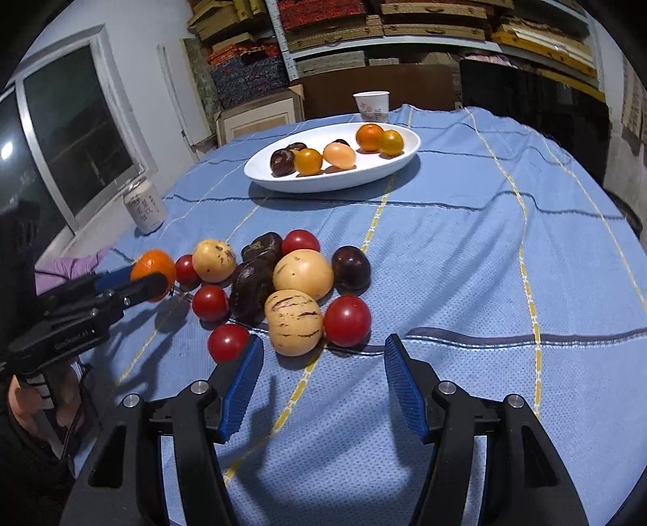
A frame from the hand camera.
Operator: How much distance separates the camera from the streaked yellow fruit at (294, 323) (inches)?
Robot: 5.2
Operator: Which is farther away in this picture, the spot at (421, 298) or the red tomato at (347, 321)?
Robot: spot at (421, 298)
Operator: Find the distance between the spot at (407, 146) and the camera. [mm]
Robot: 307
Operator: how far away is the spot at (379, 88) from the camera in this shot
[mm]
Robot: 1003
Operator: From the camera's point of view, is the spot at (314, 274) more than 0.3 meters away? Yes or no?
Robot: No.
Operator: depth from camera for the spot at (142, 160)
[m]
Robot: 1.057
